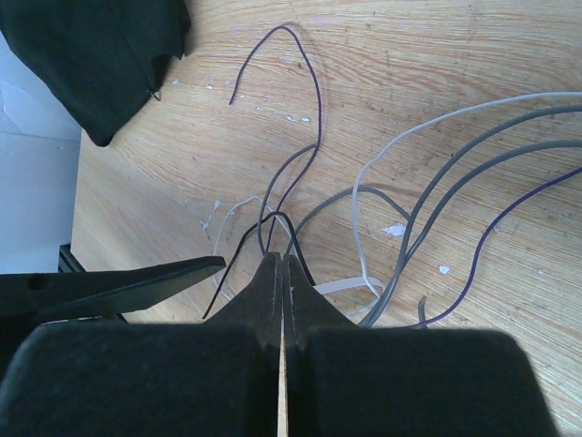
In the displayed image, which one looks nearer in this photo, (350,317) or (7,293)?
(7,293)

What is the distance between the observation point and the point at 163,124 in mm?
415

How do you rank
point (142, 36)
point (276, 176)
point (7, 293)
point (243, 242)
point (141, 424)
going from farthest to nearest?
point (142, 36) → point (243, 242) → point (276, 176) → point (7, 293) → point (141, 424)

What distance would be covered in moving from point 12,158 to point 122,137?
255 mm

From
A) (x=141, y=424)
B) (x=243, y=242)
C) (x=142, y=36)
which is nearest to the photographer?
(x=141, y=424)

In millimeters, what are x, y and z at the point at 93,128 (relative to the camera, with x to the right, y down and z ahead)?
(-266, -120, 492)

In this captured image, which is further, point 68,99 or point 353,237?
point 68,99

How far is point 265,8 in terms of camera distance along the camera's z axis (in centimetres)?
29.5

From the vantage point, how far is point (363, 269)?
23.7cm

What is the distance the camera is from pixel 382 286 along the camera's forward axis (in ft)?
0.750

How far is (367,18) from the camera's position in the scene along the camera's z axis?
23.1 cm

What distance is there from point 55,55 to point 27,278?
37.4cm

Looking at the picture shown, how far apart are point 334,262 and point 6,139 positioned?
61.2 cm

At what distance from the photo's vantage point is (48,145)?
62.8cm

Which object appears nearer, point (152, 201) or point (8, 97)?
point (152, 201)

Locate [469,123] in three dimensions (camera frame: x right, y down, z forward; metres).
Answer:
(0.094, -0.050, 0.191)

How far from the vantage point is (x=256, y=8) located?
0.303 meters

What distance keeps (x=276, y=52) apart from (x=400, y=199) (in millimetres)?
158

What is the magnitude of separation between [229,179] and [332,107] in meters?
0.123

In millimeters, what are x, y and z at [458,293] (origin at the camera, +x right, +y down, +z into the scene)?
(90, 40, 197)

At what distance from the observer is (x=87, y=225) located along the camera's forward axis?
0.595 metres

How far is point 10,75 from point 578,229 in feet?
2.402

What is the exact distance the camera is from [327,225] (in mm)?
258
